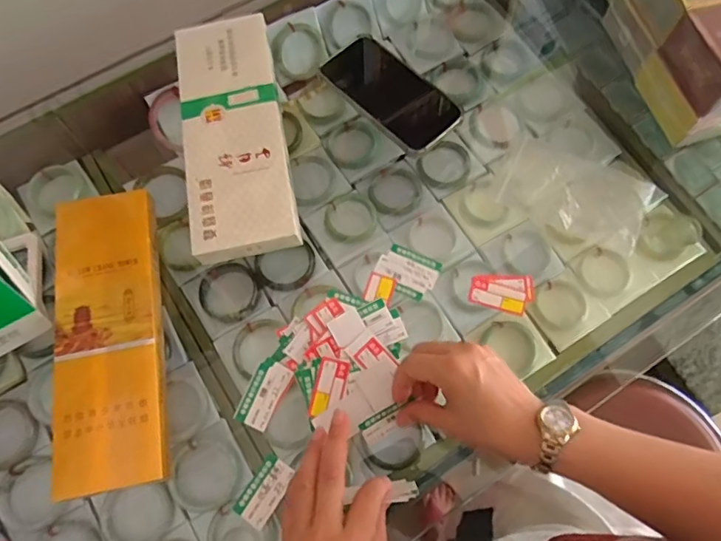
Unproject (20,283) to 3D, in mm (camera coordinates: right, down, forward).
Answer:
(-304, 12, 468)

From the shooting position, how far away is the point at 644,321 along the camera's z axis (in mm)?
487

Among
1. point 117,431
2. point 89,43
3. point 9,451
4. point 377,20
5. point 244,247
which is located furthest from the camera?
point 89,43

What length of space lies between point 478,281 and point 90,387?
0.361 meters

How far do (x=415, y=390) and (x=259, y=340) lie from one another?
219 mm

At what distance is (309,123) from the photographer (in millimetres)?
672

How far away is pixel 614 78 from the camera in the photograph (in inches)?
27.26

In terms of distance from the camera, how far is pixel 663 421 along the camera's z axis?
815 mm

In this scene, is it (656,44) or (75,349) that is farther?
(656,44)

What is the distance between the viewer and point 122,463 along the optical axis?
0.432 m

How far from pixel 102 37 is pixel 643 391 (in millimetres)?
2439

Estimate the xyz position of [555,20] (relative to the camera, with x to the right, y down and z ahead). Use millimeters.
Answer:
(273, -349, 731)

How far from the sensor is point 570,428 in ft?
1.204

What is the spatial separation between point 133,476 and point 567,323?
47.3 cm

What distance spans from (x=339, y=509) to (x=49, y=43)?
8.504ft

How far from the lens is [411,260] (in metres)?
0.515

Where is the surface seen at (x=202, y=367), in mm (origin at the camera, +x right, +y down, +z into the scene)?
(-179, 110, 593)

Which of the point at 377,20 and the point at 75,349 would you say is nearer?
the point at 75,349

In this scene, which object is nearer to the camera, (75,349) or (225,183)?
(75,349)

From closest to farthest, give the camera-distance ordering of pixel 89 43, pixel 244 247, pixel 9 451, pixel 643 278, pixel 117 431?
pixel 117 431
pixel 244 247
pixel 9 451
pixel 643 278
pixel 89 43

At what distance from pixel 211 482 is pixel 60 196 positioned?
382 millimetres

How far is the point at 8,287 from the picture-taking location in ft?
1.487

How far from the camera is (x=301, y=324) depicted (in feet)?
1.595
